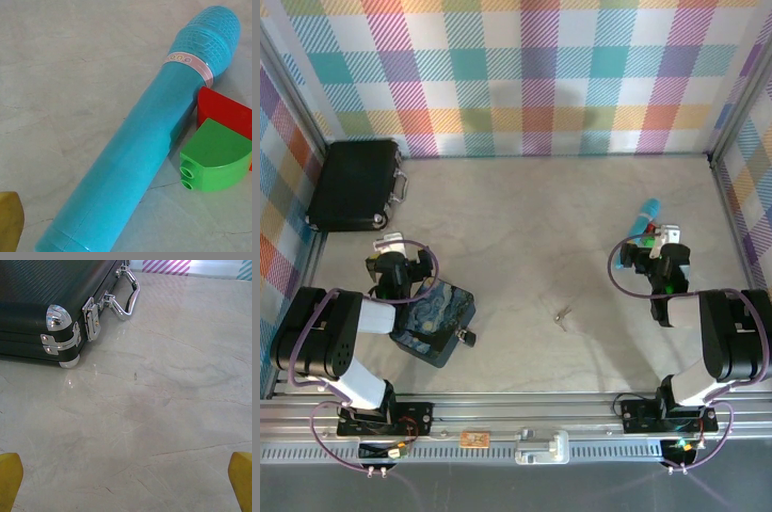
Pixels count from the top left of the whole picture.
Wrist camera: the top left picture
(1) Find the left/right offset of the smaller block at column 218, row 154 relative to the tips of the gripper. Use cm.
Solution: 2.9 centimeters right.
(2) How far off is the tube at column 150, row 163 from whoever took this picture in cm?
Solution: Its depth is about 15.7 centimeters.
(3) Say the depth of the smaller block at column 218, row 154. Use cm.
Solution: Its depth is about 15.2 centimeters.
